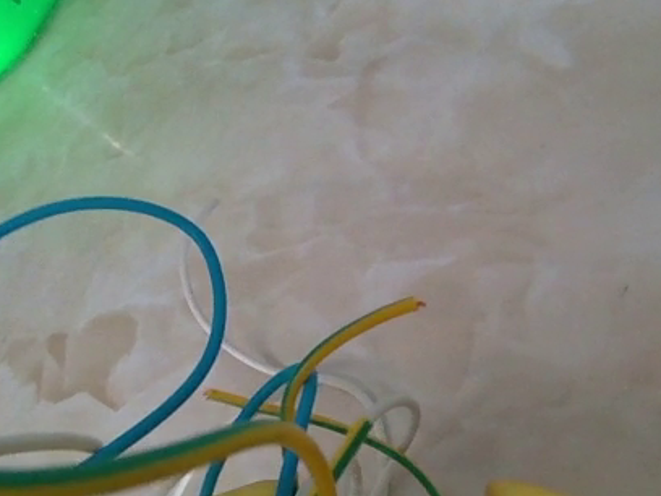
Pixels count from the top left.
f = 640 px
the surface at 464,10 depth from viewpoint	16.1 cm
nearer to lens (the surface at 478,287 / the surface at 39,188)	The surface at 478,287
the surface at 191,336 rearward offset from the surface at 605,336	5.8 cm
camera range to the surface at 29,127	27.7 cm
